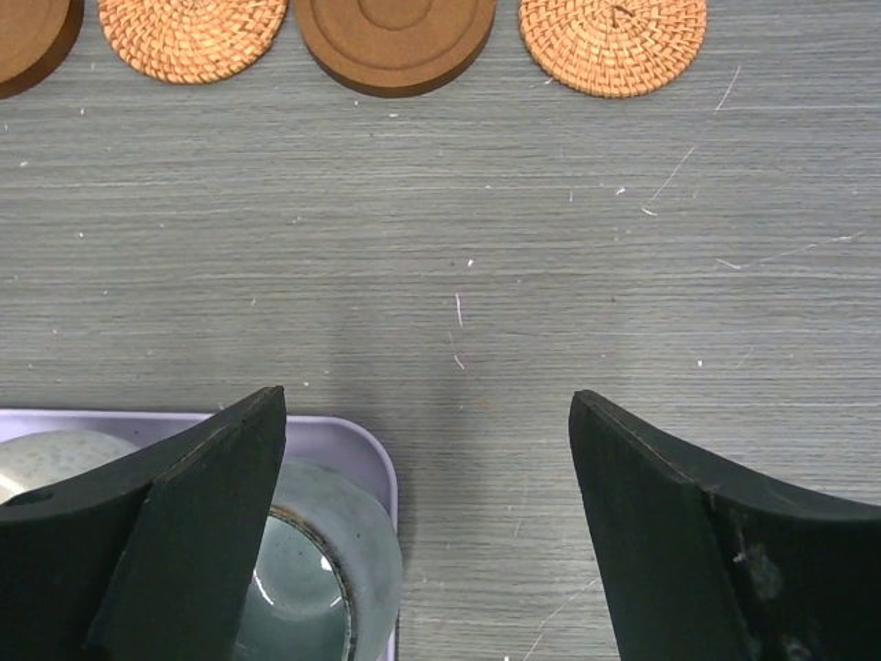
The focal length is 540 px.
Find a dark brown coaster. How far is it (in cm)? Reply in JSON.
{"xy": [380, 47], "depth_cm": 28.4}
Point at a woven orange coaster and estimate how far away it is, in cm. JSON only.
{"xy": [600, 47], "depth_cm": 28.3}
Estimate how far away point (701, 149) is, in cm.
27.9
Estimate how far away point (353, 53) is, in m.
0.284
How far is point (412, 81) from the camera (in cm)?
28.1
